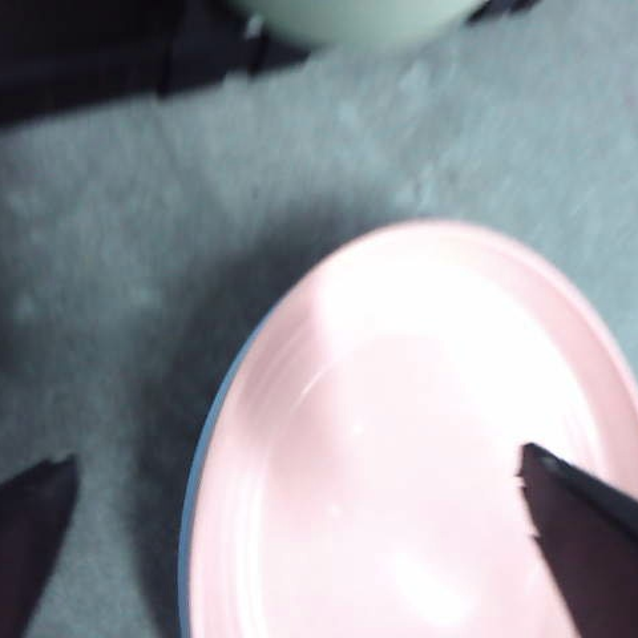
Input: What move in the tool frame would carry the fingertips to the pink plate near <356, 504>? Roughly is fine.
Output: 2 cm right, 6 cm down, 6 cm forward.
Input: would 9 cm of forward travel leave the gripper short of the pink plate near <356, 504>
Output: No.
